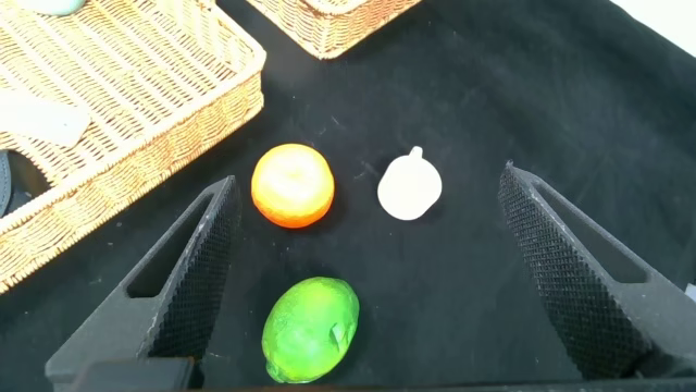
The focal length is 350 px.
The green fruit at column 310, row 327 sits 0.240 m from the camera.
The breadth of the small white cup at column 409, row 190 is about 0.062 m.
The depth of the small white cup at column 409, row 190 is 0.329 m.
